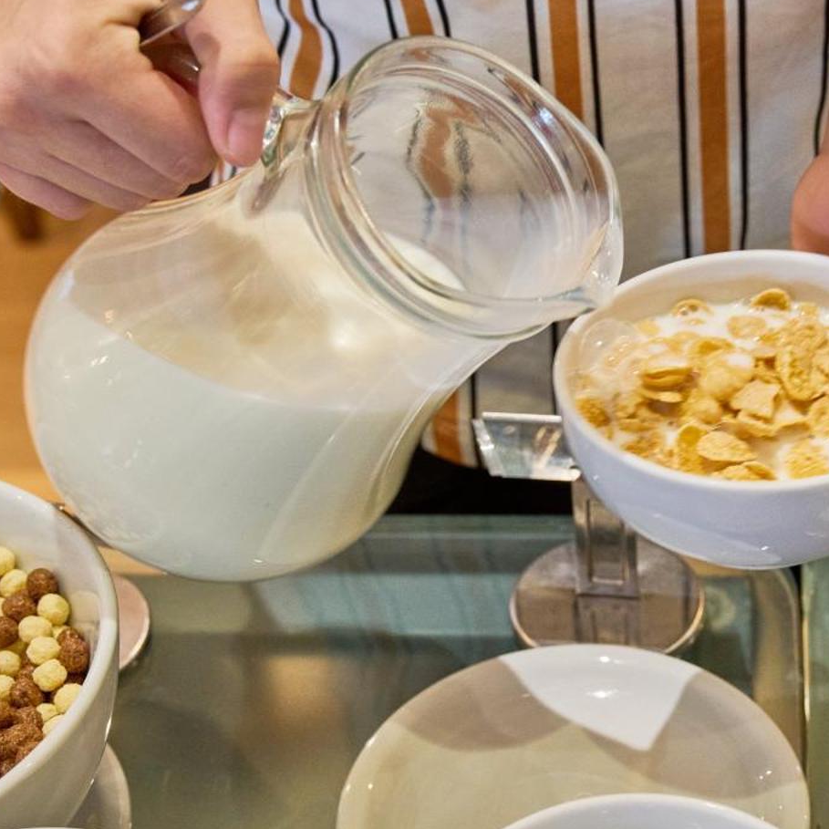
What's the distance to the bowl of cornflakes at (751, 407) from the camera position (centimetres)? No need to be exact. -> 88 cm.
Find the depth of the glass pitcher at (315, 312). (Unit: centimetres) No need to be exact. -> 81 cm.
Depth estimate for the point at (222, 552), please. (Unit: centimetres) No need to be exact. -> 85 cm.
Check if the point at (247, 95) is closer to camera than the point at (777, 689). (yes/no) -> Yes.
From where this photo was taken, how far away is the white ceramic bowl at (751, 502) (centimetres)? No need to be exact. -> 82 cm.
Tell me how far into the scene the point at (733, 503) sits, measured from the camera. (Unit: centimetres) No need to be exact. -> 82 cm.
